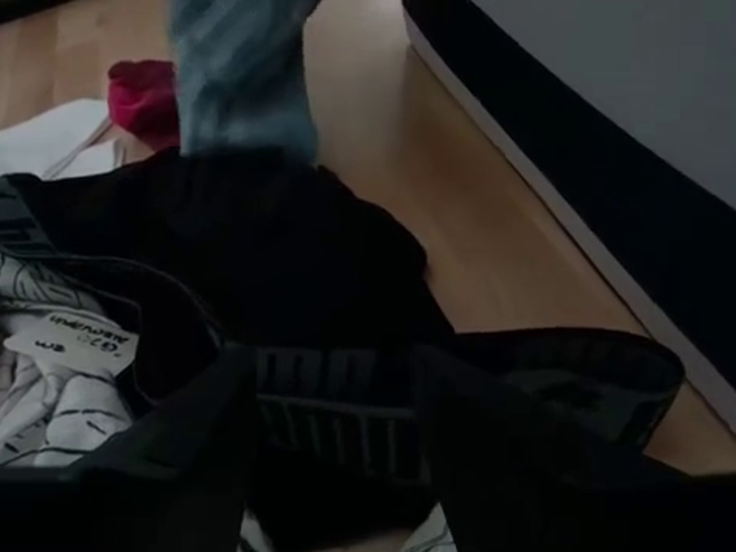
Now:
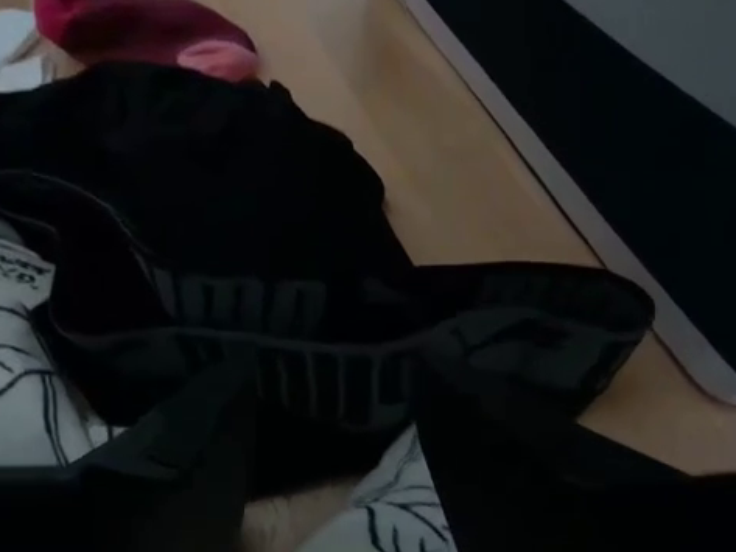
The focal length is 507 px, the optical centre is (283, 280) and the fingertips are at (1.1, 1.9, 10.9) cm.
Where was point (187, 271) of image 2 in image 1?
[254, 342]
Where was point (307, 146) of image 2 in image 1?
[355, 229]
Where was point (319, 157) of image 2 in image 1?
[366, 238]
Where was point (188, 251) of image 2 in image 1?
[254, 323]
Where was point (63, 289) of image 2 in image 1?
[145, 359]
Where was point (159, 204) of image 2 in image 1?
[226, 282]
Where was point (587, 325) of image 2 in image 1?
[621, 387]
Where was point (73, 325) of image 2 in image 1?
[154, 391]
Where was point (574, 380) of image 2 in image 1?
[613, 435]
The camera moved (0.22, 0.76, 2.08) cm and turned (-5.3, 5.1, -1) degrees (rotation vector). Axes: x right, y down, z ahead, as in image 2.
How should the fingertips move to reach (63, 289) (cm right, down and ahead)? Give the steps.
Same point in image 1: (145, 359)
Lens distortion: small
With the camera's turn undone = (145, 359) rotated by (5.3, -5.1, 1) degrees = (96, 310)
Disparity in x = 96 − 63 = 33 px
Pixels from centre = 96 − 283 = -187 px
Depth = (focal length × move right − pixels from centre × move ahead) / disparity = (507 × 0.22 − (-187) × 2.08) / 33 = (111.54 − (-388.96)) / 33 = 500.5 / 33 = 15.2 cm
Right of the camera = (x − centre x) × depth / focal length = (63 − 283) × 15.2 / 507 = -6.6 cm
Down from the camera = (y − centre y) × depth / focal length = (289 − 280) × 15.2 / 507 = 0.3 cm
Offset = (right, down, depth) − fingertips = (-6.6, 0.3, 15.2) − (1.1, 1.9, 10.9) = (-7.7, -1.6, 4.3) cm
Would closing now pinch that exact spot? no
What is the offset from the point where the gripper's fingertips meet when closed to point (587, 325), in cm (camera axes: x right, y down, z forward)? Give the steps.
Same point in image 1: (621, 387)
Lens distortion: small
With the camera's turn undone = (621, 387) rotated by (5.3, -5.1, 1) degrees = (554, 340)
Disparity in x = 554 − 587 = -33 px
Pixels from centre = 554 − 283 = 271 px
Depth = (focal length × move right − pixels from centre × move ahead) / disparity = (507 × 0.22 − 271 × 2.08) / (-33) = (111.54 − 563.68) / (-33) = -452.14 / (-33) = 13.7 cm
Right of the camera = (x − centre x) × depth / focal length = (587 − 283) × 13.7 / 507 = 8.2 cm
Down from the camera = (y − centre y) × depth / focal length = (325 − 280) × 13.7 / 507 = 1.2 cm
Offset = (right, down, depth) − fingertips = (8.2, 1.2, 13.7) − (1.1, 1.9, 10.9) = (7.1, -0.7, 2.8) cm
Would closing now pinch that exact spot? no
